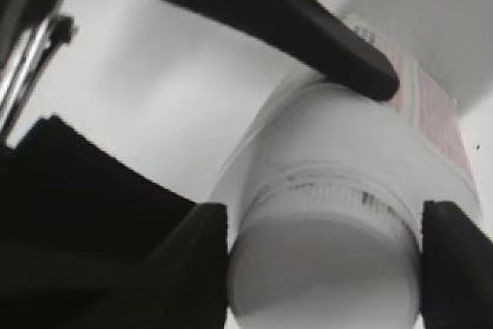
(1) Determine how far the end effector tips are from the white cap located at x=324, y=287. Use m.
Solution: 0.014
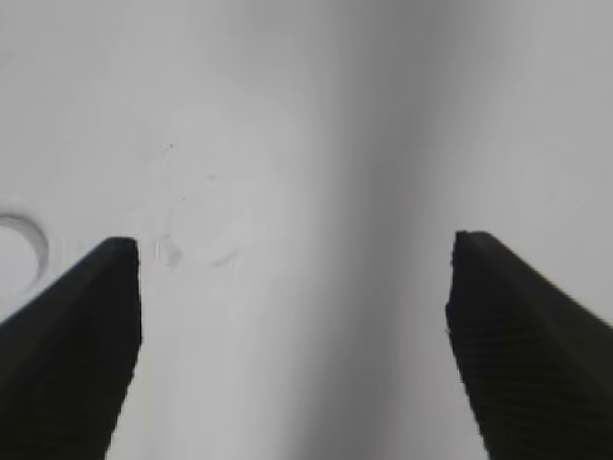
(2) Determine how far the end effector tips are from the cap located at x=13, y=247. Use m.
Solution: 0.245
